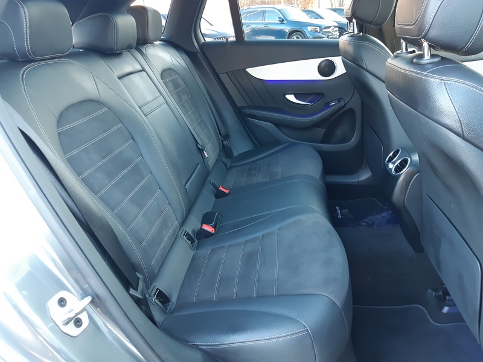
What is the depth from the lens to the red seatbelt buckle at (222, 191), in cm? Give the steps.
Edge pixels: (215, 192), (229, 192)
True size parallel to the image plane ~ 6.0 cm
Apparent size = 229 - 215 = 14 px
Focal length ~ 360 px
Distance = focal length * true size / apparent size = 360 * 6.0 / 14 = 154.3 cm
